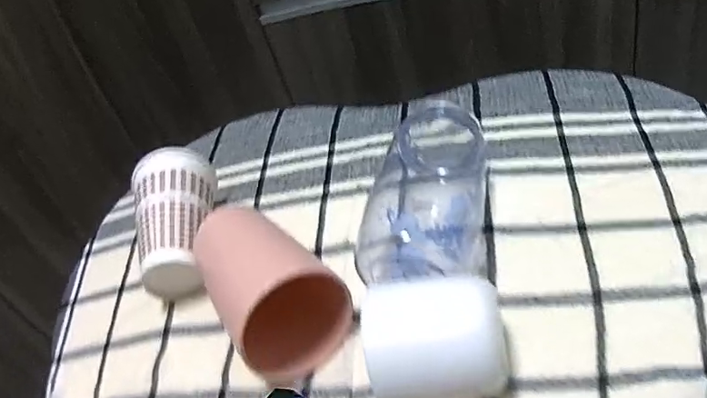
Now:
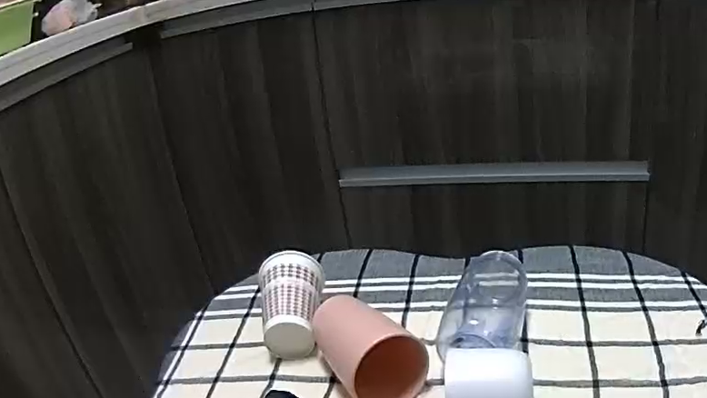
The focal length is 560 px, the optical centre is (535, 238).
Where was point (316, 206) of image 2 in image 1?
[242, 52]
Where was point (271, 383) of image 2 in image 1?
[166, 342]
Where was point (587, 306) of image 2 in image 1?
[575, 165]
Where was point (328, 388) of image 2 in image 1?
[230, 342]
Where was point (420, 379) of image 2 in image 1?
[342, 319]
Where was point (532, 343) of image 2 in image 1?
[501, 232]
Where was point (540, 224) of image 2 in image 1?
[507, 33]
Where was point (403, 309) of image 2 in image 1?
[320, 196]
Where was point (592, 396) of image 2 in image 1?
[594, 319]
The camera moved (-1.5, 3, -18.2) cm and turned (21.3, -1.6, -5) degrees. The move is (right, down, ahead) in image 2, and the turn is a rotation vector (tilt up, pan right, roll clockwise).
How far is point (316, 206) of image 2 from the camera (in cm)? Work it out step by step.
In image 1: (242, 52)
Lens distortion: too large to triangulate
Depth ≈ 106.7 cm
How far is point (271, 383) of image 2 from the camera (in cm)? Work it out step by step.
In image 1: (166, 342)
Lens distortion: too large to triangulate
Depth ≈ 47.5 cm
